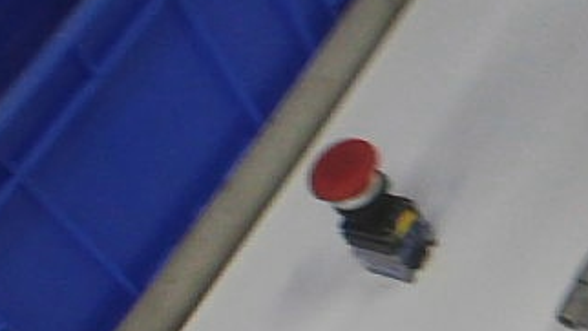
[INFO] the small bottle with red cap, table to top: 7.5 cm
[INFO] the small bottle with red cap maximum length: 7.6 cm
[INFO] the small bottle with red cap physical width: 3.3 cm
